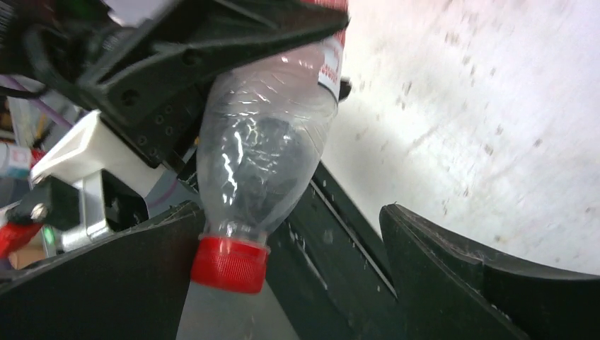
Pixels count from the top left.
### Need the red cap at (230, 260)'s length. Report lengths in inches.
1.2in

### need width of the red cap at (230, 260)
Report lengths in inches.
0.8in

